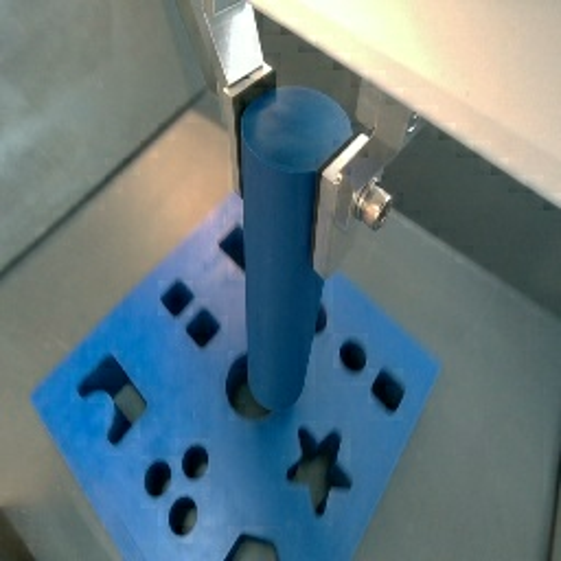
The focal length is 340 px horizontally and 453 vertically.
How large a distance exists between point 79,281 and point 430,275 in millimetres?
375

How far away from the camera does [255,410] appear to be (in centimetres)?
29.5

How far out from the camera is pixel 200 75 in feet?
1.608

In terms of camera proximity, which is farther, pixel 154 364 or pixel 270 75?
pixel 154 364

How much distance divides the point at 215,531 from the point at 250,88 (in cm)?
20.3

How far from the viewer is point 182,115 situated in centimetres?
47.1

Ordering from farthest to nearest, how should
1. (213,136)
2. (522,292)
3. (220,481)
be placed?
(213,136) > (522,292) > (220,481)

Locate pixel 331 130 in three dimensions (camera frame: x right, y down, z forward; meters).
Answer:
(0.020, -0.040, 0.121)

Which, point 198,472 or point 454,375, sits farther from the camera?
point 454,375

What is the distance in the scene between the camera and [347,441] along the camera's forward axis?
0.249 metres

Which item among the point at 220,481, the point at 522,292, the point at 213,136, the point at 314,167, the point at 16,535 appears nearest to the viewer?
the point at 314,167

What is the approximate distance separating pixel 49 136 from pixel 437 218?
0.441 meters

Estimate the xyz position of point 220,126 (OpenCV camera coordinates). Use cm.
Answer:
(-7.3, -15.8, 46.4)

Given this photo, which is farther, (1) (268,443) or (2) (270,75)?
(1) (268,443)

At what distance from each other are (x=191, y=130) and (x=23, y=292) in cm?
24.4

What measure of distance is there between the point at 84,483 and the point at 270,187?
0.698 feet

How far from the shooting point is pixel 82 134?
0.397 meters

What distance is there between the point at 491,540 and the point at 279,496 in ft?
0.586

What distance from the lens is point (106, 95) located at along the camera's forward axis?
1.357ft

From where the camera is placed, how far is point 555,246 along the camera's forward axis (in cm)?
33.2

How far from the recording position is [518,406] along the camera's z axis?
0.316 metres

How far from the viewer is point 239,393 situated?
30.0 centimetres

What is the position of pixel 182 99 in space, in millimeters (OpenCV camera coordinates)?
(-127, -189, 474)
